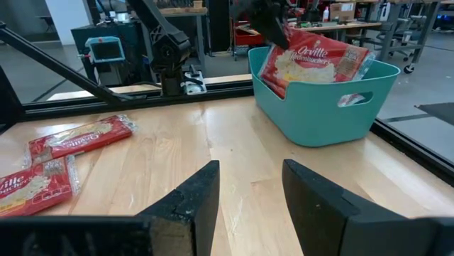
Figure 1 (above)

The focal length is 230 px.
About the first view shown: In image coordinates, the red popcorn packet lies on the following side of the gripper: left.
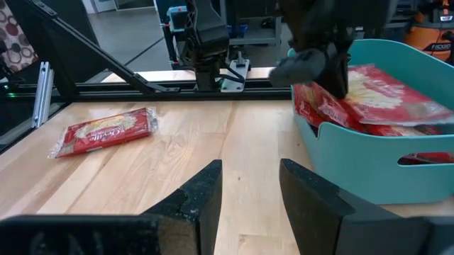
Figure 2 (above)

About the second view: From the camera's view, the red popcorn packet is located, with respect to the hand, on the left.
